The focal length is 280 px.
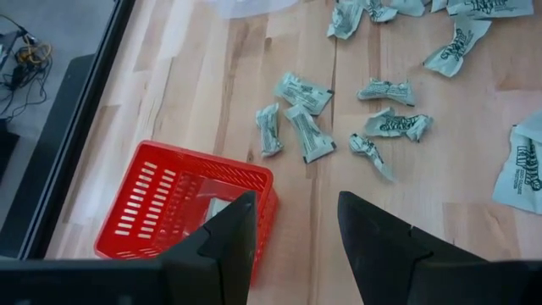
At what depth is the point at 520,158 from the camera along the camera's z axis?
195 mm

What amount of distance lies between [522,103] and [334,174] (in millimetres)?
154

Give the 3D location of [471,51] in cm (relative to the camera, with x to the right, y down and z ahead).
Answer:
(17.3, -9.1, 23.7)

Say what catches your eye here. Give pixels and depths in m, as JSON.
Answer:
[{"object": "basket", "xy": [182, 208], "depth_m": 0.291}]

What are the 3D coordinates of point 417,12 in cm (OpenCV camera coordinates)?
(14.1, -14.0, 26.7)

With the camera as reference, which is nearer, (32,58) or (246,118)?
(246,118)

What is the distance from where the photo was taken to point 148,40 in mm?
422

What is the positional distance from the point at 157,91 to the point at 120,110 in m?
0.067

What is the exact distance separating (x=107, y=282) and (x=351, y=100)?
10.17 inches

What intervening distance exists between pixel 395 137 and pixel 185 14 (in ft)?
1.156

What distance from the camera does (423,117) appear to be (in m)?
0.225

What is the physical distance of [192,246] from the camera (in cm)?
6.3

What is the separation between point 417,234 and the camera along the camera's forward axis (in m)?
0.070

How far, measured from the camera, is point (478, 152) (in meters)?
0.210

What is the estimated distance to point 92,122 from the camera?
0.405 meters

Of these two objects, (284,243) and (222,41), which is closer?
(284,243)

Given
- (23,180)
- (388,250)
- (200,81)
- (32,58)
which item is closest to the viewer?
(388,250)

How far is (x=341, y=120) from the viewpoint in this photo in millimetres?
261
